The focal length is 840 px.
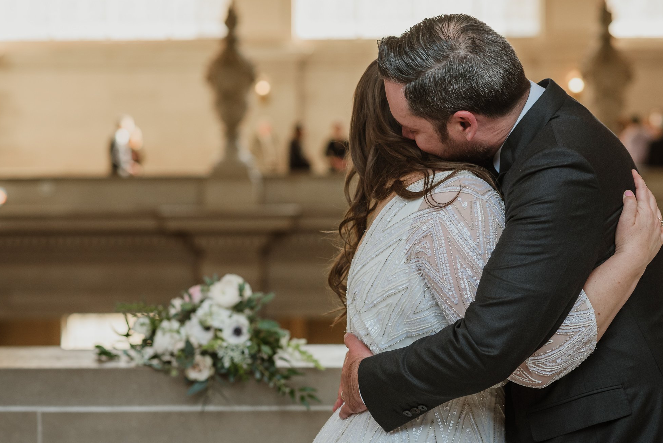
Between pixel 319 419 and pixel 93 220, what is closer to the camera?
pixel 319 419

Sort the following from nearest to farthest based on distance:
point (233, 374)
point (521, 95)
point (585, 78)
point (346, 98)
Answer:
point (521, 95), point (233, 374), point (585, 78), point (346, 98)

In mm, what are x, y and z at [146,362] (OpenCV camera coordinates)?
(-758, 578, 3489)

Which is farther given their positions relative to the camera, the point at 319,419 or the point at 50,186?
the point at 50,186

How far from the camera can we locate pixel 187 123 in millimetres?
21577

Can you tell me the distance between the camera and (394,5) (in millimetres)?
21866

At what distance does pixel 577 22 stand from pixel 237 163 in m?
10.8

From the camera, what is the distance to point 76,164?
22454 millimetres

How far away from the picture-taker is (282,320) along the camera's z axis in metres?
16.2

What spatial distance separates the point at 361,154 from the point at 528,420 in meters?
0.74

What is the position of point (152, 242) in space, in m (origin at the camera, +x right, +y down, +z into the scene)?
(-2.87, 0.34, 13.68)

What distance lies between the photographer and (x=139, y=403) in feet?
11.5

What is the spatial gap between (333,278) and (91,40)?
21391mm

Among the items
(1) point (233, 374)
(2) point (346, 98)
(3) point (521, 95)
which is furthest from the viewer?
(2) point (346, 98)

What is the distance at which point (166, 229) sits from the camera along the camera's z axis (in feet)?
43.7

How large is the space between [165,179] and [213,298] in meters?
10.6

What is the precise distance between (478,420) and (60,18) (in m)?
22.6

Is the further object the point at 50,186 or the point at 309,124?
the point at 309,124

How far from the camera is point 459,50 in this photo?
5.77ft

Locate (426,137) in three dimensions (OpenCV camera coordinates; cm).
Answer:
(21, -19, 189)

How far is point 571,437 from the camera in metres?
1.86

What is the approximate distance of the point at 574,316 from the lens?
1.74m

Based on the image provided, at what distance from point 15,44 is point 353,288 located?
22.6 m
